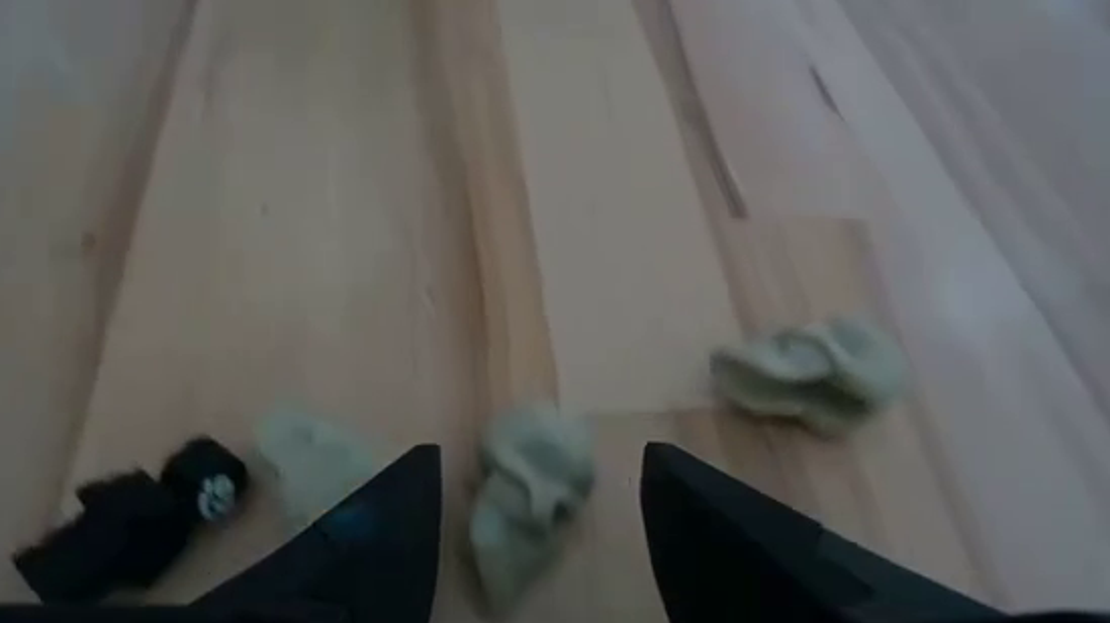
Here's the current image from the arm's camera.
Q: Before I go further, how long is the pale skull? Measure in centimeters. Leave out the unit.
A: 3.4
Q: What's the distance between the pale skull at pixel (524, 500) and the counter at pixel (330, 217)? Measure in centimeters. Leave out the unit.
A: 8.8
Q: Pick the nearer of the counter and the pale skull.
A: pale skull
